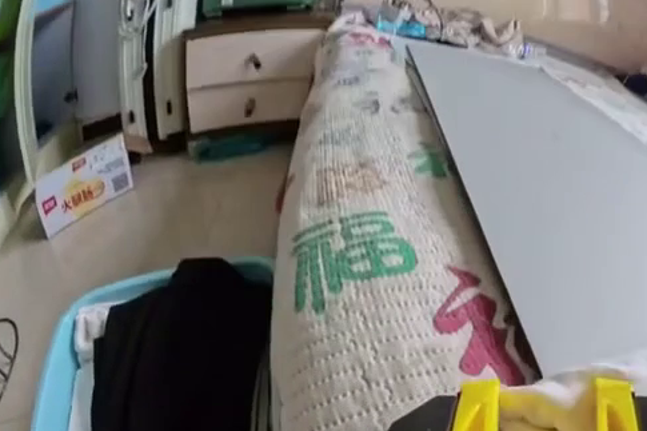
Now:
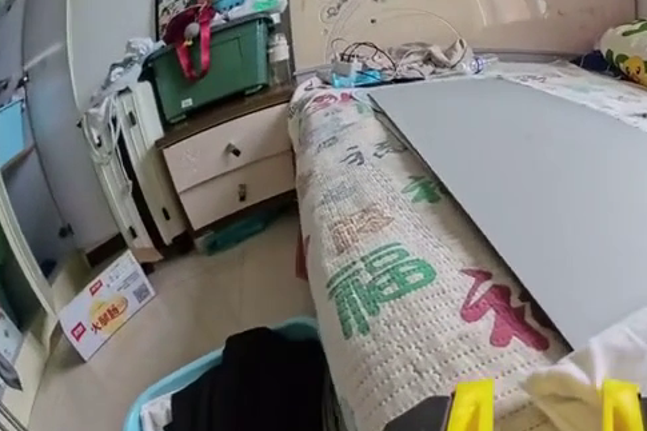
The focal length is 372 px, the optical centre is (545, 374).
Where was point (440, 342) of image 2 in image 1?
[402, 349]
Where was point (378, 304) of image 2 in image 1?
[342, 280]
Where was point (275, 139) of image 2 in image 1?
[299, 62]
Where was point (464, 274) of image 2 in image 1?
[450, 271]
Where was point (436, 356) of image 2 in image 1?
[392, 367]
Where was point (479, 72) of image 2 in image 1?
[523, 58]
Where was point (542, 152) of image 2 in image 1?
[565, 159]
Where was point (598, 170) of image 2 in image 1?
[618, 195]
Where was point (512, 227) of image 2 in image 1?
[516, 233]
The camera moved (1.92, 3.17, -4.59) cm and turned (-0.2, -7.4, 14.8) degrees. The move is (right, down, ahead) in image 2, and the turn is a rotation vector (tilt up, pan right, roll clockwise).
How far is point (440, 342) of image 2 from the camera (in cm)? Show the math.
In image 1: (402, 349)
Lens distortion: small
Without the rotation = (402, 349) rotated by (0.2, 7.4, -14.8) degrees = (453, 379)
Disparity in y = 379 - 342 = 37 px
Pixels from centre = 379 - 374 = 5 px
Depth = (focal length × move down - pixels from centre × move ahead) / disparity = (372 × 3.17 - 5 × (-4.59)) / 37 = (1179.24 - (-22.95)) / 37 = 1202.19 / 37 = 32.5 cm
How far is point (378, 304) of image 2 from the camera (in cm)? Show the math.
In image 1: (342, 280)
Lens distortion: too large to triangulate
Depth ≈ 35.6 cm
